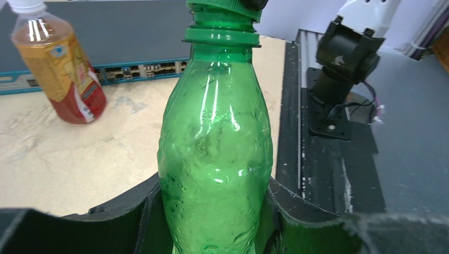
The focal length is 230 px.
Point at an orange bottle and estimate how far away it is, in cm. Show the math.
Position in the image: (42, 36)
Opposite edges: (30, 71), (78, 44)
Apparent span = √((78 − 30)² + (71 − 44)²) = 55 px
Actual span ≈ 6.6 cm
Distance from the camera = focal length × actual span / apparent span = 230 × 6.6 / 55 = 27.6 cm
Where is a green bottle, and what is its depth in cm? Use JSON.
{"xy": [215, 152], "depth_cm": 8.3}
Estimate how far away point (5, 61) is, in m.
0.381
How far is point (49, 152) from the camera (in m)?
0.324
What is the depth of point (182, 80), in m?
0.090
